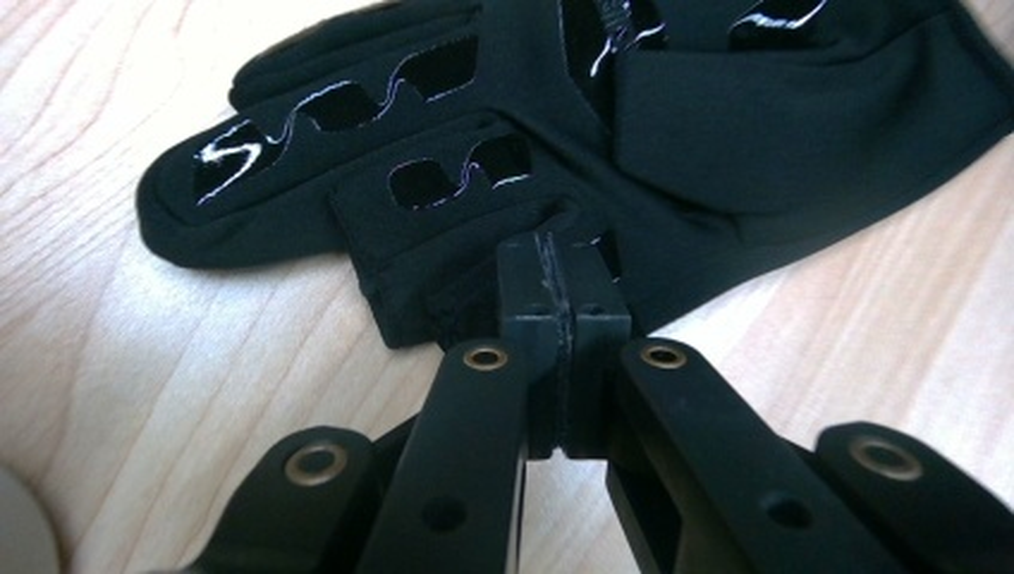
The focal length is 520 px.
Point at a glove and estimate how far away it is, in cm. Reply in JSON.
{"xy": [694, 135], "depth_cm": 12.1}
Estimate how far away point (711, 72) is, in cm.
12.4
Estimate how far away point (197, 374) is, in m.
0.109
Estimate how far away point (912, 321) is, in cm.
14.1
